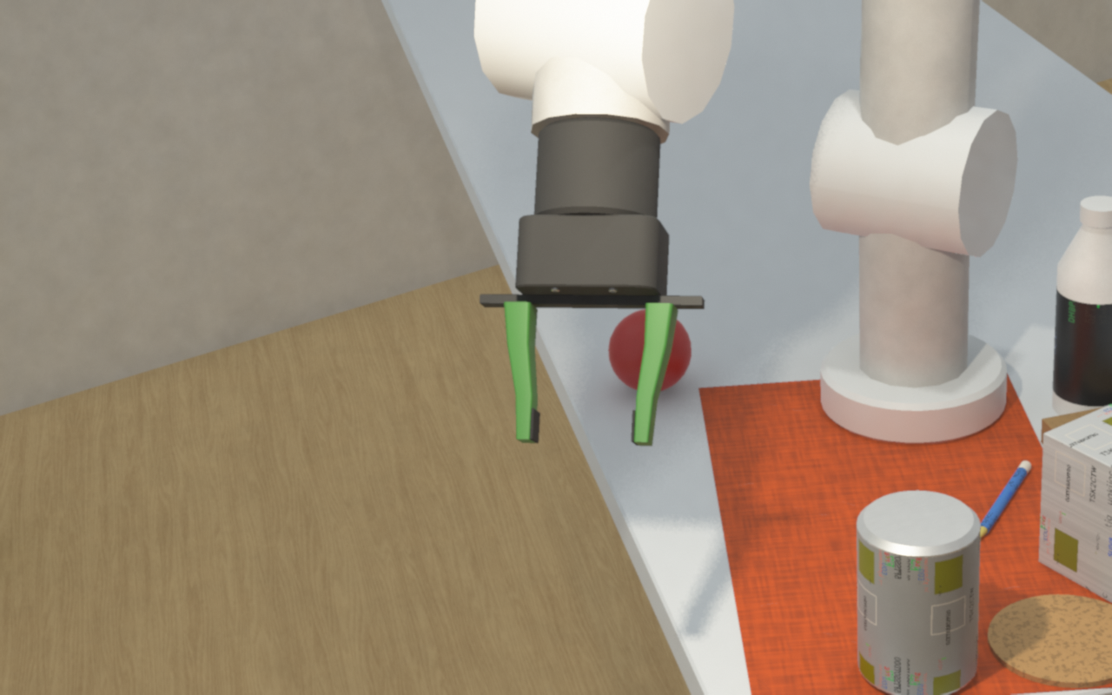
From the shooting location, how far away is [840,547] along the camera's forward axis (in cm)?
144.6

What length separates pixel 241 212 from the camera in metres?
3.870

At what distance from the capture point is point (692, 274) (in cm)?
187.7

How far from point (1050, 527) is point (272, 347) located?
2.690 m

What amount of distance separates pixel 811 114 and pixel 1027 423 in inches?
28.15

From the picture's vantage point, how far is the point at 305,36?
12.506 ft

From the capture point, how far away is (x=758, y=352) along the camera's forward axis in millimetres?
1727

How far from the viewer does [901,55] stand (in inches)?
57.88

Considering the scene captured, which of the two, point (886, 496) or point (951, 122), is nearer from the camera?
point (886, 496)

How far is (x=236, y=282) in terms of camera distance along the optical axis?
391.6 cm

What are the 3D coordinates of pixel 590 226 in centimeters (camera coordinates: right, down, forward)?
(2.0, -7.0, 120.5)

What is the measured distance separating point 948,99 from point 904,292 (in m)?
0.150

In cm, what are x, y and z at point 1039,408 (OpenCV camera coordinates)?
(37.2, 4.7, 160.7)

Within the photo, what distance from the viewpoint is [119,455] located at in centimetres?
359.1

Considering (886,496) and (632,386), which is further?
(632,386)

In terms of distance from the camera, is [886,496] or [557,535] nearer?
[886,496]

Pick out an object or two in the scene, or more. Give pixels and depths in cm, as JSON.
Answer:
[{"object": "pen", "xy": [1004, 497], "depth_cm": 147.7}]

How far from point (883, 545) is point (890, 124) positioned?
1.236 feet
